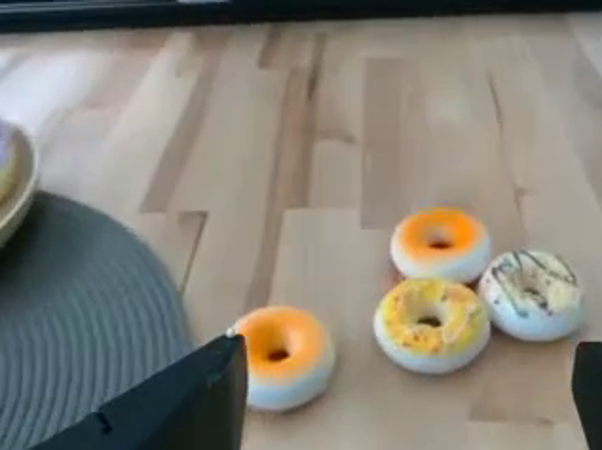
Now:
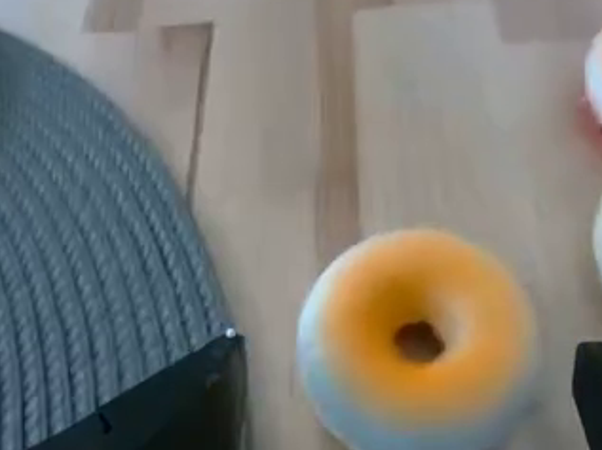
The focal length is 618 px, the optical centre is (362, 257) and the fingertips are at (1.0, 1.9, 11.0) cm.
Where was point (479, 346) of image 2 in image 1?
[300, 353]
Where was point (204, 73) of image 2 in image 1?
[199, 236]
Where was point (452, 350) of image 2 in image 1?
[289, 357]
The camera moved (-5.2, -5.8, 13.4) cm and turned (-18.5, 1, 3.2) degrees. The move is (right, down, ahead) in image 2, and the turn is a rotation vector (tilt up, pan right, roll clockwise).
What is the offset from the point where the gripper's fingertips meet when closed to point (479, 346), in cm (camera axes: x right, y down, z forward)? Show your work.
In image 1: (300, 353)
Lens distortion: small
Without the rotation = (300, 353) rotated by (18.5, -1, -3.2) degrees = (289, 155)
Disparity in y = 155 - 346 = -191 px
Pixels from centre = 155 - 257 = -102 px
Depth = (focal length * move down - pixels from centre * move ahead) / disparity = (618 * (-5.8) - (-102) * 13.4) / (-191) = (-3584.4 - (-1366.8)) / (-191) = -2217.6 / (-191) = 11.6 cm
Right of the camera = (x - centre x) * depth / focal length = (479 - 362) * 11.6 / 618 = 2.2 cm
Down from the camera = (y - centre y) * depth / focal length = (346 - 257) * 11.6 / 618 = 1.7 cm
Offset = (right, down, depth) - fingertips = (2.2, 1.7, 11.6) - (1.0, 1.9, 11.0) = (1.2, -0.2, 0.6) cm
Between the fingers? maybe
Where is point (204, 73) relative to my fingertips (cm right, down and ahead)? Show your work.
In image 1: (199, 236)
Lens distortion: small
Without the rotation = (199, 236) rotated by (18.5, -1, -3.2) degrees = (170, 37)
Disparity in y = 37 - 73 = -36 px
Pixels from centre = 37 - 257 = -220 px
Depth = (focal length * move down - pixels from centre * move ahead) / disparity = (618 * (-5.8) - (-220) * 13.4) / (-36) = (-3584.4 - (-2948)) / (-36) = -636.4 / (-36) = 17.7 cm
Right of the camera = (x - centre x) * depth / focal length = (204 - 362) * 17.7 / 618 = -4.5 cm
Down from the camera = (y - centre y) * depth / focal length = (73 - 257) * 17.7 / 618 = -5.3 cm
Offset = (right, down, depth) - fingertips = (-4.5, -5.3, 17.7) - (1.0, 1.9, 11.0) = (-5.5, -7.2, 6.7) cm
Between the fingers? no
